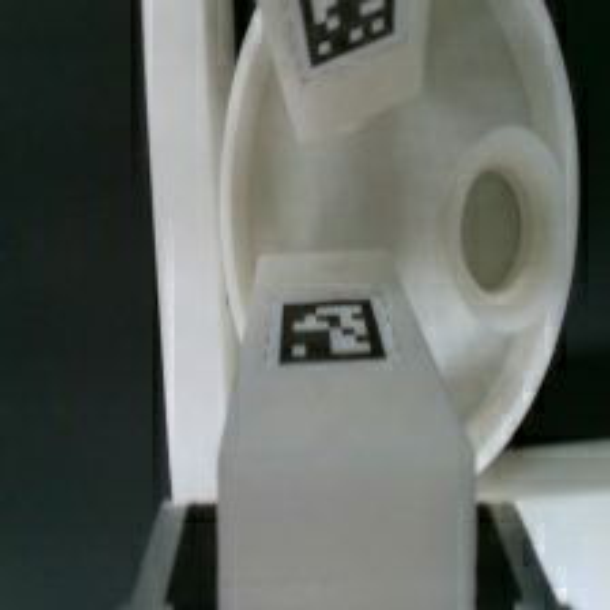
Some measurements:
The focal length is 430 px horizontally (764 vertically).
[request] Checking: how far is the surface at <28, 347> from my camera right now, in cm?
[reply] 18cm.
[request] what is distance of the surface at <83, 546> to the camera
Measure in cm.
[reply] 18cm.
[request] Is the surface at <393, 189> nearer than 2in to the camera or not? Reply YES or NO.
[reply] NO.
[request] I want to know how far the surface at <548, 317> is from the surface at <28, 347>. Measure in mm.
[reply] 190mm.
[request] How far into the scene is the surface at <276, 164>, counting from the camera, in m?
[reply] 0.14m.
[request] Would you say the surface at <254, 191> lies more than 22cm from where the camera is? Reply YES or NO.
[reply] NO.
